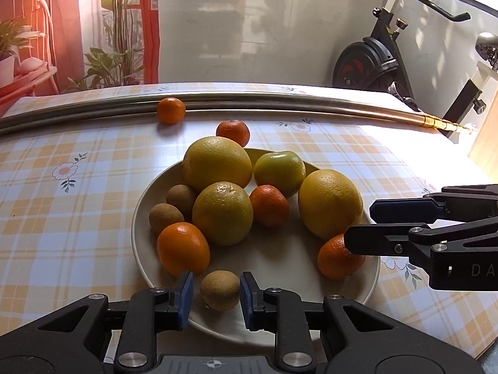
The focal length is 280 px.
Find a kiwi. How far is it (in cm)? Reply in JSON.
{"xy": [220, 290], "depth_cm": 14.9}
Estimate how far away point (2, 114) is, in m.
0.63
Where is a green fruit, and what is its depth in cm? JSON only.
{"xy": [279, 171], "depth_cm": 23.2}
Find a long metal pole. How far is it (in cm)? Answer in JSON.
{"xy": [257, 102], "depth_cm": 39.0}
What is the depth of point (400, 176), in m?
0.32
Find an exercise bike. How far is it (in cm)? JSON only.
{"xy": [368, 60], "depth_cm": 103.4}
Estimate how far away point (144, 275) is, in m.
0.17
